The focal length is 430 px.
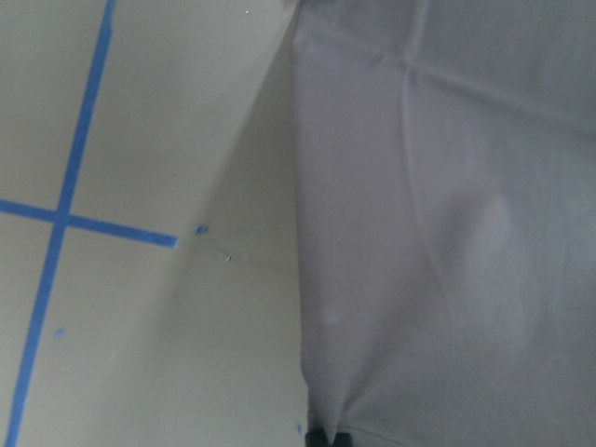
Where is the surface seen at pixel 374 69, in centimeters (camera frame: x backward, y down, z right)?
(-36.0, -13.0, 6.3)

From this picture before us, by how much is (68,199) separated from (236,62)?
0.178 meters

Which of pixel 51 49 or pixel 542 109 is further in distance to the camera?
pixel 542 109

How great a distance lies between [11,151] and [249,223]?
0.194 meters

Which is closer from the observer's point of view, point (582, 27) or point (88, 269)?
point (88, 269)

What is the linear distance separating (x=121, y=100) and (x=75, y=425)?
0.269 meters

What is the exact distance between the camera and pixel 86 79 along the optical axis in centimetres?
34.9

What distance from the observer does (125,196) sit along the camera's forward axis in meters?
0.354

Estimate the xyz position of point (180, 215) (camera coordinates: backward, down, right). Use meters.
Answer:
(-0.362, -0.009, -0.099)

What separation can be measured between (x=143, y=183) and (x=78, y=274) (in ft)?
0.293

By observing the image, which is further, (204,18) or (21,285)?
(204,18)

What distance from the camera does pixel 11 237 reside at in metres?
0.339

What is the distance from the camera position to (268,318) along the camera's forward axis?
374 millimetres

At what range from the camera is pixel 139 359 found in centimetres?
36.0

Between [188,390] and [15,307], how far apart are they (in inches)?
6.03

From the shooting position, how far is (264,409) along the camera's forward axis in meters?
0.377

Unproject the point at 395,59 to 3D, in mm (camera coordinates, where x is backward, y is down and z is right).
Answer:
(-360, -139, 80)

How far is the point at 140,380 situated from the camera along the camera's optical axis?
0.360 m

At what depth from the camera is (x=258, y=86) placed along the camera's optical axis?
37.1 cm

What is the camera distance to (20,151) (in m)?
0.340
